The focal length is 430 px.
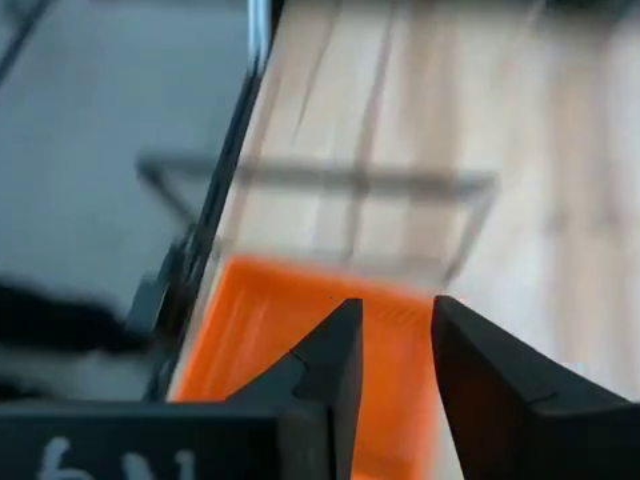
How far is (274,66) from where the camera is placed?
0.511 metres

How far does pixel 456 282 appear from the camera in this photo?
374mm

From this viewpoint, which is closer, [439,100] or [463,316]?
[463,316]

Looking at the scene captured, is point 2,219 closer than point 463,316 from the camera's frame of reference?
No

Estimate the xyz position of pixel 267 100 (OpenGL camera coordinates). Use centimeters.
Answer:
(-5.7, 15.5, -49.2)

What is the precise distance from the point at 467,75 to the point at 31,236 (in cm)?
145.8

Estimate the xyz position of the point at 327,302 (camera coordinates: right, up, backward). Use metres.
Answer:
(0.007, -0.048, -0.339)

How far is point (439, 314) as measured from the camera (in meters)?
0.095

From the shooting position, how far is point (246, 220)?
435mm

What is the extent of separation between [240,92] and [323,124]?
107 mm

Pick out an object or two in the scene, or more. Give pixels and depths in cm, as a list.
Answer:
- orange baskets (251, 327): 34.8 cm

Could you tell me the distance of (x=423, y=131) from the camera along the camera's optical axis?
1.449 feet

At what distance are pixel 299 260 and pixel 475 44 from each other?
31.4 centimetres

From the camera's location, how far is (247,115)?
1.592ft

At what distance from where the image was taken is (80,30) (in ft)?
5.711

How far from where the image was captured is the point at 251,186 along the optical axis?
0.449m

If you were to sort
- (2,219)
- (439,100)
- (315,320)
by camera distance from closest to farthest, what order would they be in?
1. (315,320)
2. (439,100)
3. (2,219)

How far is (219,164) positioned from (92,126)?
1352mm
